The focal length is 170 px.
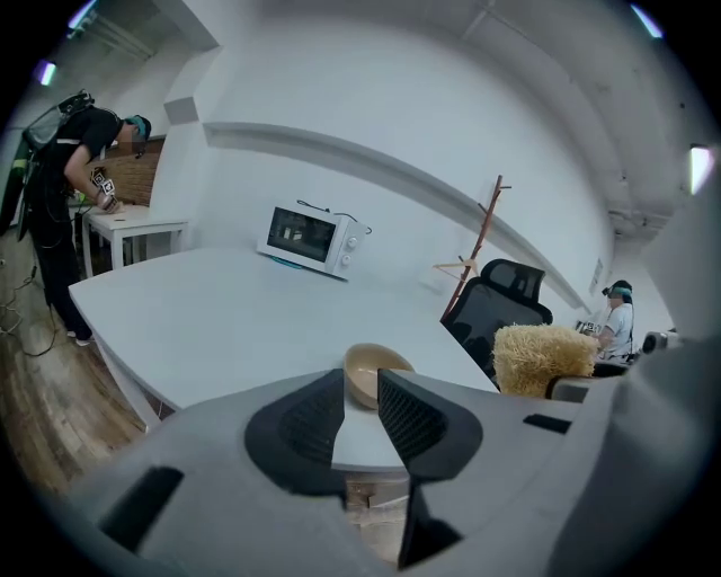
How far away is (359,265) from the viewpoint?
1168mm

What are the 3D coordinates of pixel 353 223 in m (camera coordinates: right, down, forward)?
(-0.028, -0.249, 0.641)

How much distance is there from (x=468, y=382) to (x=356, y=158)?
1.261 metres

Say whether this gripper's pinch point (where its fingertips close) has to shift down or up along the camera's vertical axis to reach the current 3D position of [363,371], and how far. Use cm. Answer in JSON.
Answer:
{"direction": "down", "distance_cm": 7.6}

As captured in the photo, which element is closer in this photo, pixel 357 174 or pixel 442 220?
pixel 357 174

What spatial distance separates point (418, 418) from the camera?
65mm

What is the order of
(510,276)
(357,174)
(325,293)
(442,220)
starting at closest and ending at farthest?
(325,293)
(510,276)
(357,174)
(442,220)

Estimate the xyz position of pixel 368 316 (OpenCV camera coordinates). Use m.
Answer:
(0.025, 0.084, 0.490)

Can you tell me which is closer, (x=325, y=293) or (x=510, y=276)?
(x=325, y=293)

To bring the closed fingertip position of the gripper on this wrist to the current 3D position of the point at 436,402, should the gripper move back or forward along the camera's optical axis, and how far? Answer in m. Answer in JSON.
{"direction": "back", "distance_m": 0.049}

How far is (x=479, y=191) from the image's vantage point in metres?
0.907

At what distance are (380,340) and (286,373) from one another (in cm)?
22.6

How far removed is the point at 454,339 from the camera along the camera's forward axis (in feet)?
1.723

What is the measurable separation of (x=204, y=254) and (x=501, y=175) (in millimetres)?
1689

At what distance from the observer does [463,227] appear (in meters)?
1.105

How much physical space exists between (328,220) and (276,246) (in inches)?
9.49

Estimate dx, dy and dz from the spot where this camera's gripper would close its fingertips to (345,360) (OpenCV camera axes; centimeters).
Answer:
(-2.8, 4.6, 11.2)

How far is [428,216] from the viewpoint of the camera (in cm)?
107.9

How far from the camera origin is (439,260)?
118.4 centimetres

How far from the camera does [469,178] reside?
34.76 inches

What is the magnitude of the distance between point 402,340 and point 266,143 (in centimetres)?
143.9

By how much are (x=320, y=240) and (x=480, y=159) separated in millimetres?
1190

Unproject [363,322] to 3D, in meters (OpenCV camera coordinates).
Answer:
(0.008, 0.094, 0.442)

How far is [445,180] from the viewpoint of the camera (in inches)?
35.07

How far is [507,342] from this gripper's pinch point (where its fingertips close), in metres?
0.120

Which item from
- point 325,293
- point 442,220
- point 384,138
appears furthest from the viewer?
point 442,220

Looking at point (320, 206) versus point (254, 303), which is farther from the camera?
point (320, 206)
